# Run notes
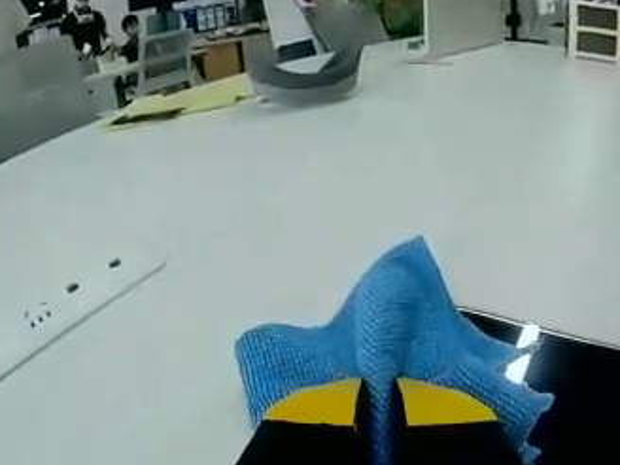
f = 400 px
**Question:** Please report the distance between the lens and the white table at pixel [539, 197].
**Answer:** 9.4 inches

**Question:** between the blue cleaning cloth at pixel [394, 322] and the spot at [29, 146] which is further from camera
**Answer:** The spot at [29, 146]

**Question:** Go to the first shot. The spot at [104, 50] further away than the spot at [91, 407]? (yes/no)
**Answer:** Yes

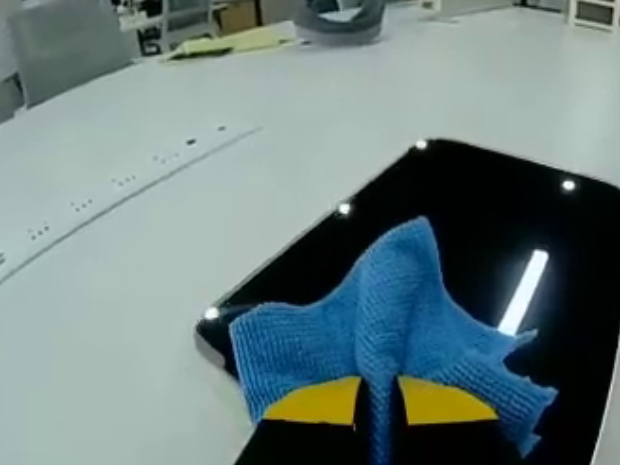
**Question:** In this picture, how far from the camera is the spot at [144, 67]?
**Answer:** 28.6 inches

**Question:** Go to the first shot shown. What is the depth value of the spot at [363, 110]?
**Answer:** 18.9 inches

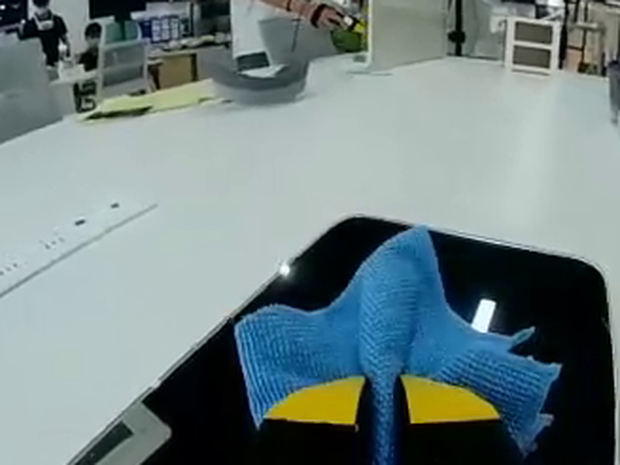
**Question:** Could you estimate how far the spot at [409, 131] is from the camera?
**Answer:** 17.2 inches

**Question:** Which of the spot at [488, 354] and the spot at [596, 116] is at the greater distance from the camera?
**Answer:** The spot at [596, 116]

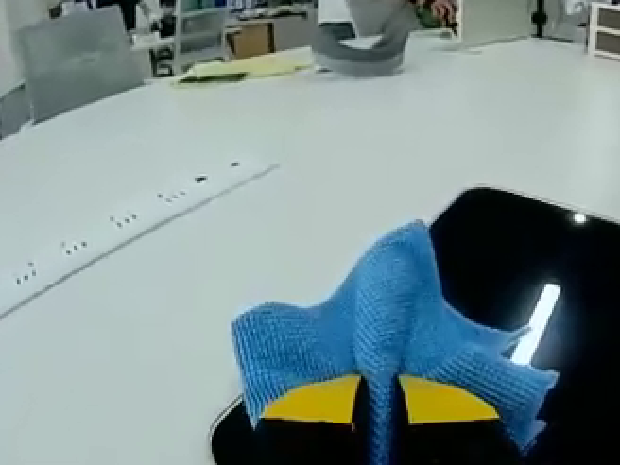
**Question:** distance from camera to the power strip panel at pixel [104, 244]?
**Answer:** 9.4 inches

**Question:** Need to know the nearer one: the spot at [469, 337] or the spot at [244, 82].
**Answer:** The spot at [469, 337]

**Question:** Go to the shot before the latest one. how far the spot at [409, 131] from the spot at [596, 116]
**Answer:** 14.9 inches

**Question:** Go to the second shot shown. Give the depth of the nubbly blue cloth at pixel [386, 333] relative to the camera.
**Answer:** 5.0 inches

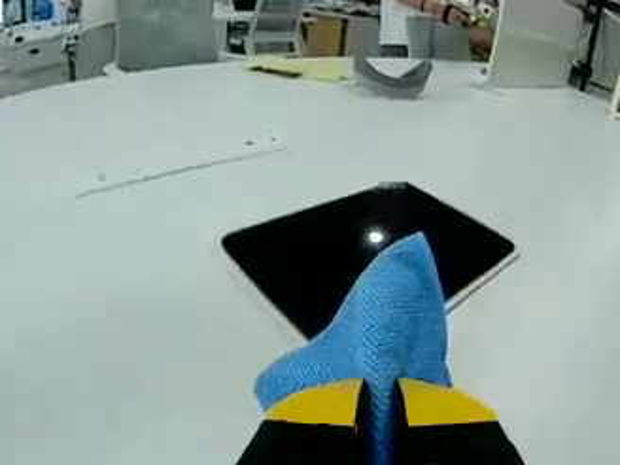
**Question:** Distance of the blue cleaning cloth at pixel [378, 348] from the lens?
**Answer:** 5.0 inches

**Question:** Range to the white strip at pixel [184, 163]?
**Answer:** 17.8 inches

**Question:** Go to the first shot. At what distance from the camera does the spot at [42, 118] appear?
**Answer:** 43.2 inches

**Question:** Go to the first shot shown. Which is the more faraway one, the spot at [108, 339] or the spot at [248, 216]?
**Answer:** The spot at [248, 216]

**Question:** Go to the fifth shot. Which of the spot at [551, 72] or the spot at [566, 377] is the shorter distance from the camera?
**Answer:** The spot at [566, 377]

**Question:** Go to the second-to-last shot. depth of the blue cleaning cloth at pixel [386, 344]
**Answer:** 4.9 inches

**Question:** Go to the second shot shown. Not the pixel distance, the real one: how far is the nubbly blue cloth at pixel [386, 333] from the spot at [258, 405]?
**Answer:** 1.9 inches

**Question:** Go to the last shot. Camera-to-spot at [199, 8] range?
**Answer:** 58.1 inches

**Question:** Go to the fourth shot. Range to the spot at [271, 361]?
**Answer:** 4.9 inches

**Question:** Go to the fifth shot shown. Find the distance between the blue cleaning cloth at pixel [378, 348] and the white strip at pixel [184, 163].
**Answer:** 15.2 inches

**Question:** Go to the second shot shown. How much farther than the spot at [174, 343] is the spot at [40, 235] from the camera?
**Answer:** 3.3 inches

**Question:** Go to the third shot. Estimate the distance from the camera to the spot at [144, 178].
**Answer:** 13.9 inches

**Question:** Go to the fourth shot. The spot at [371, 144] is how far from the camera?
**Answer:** 13.4 inches

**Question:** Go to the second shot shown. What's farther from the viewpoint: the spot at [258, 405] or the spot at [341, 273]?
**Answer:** The spot at [341, 273]

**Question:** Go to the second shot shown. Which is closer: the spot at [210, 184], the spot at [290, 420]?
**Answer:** The spot at [290, 420]

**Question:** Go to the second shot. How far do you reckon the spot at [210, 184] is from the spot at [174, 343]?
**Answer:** 5.4 inches

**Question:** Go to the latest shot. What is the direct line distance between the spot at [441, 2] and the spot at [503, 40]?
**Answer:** 20.4 inches

